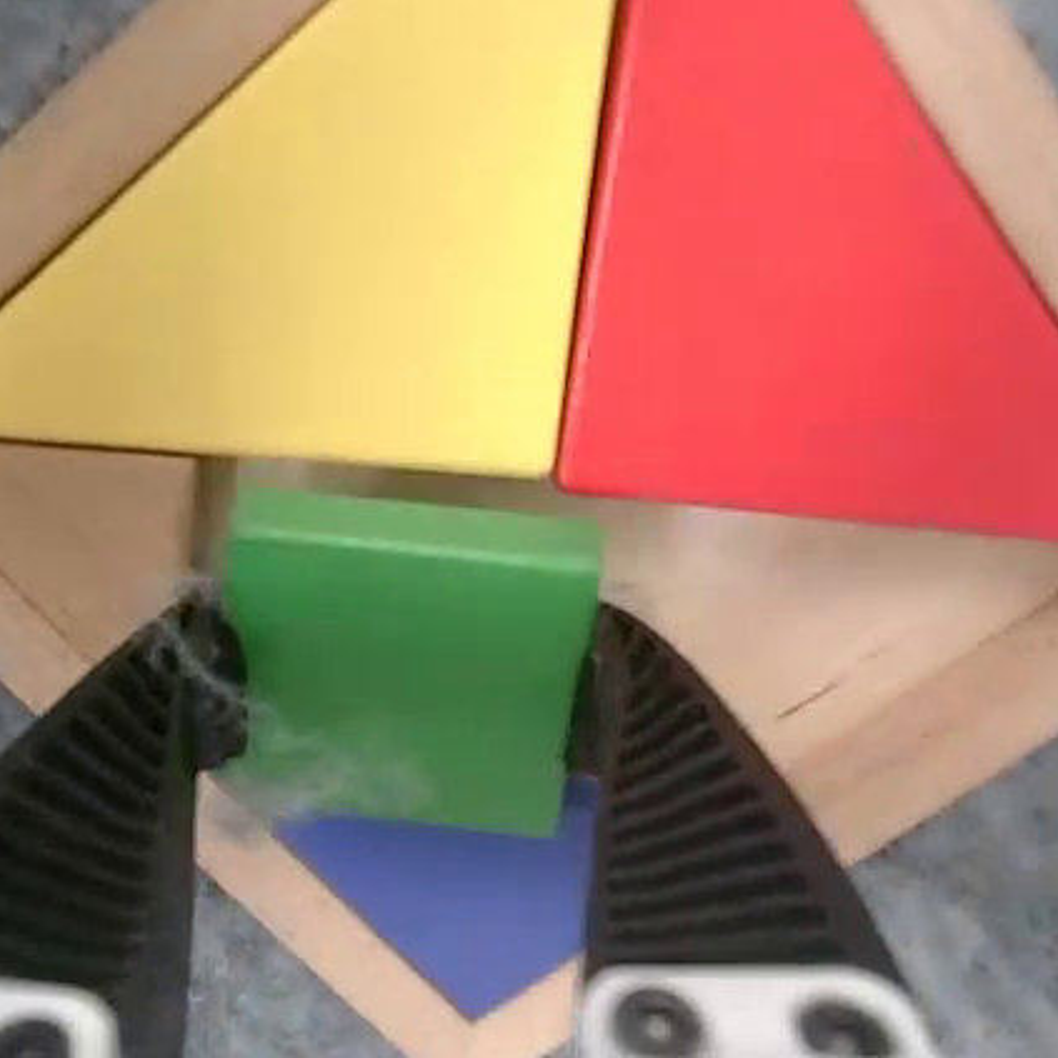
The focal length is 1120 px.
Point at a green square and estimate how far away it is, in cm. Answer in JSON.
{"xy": [416, 634], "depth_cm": 11.1}
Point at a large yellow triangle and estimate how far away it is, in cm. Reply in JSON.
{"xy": [333, 281], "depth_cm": 11.3}
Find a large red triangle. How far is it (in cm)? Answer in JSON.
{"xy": [816, 333], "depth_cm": 11.6}
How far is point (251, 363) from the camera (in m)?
0.115
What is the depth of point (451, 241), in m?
0.112
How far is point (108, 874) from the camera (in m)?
0.089
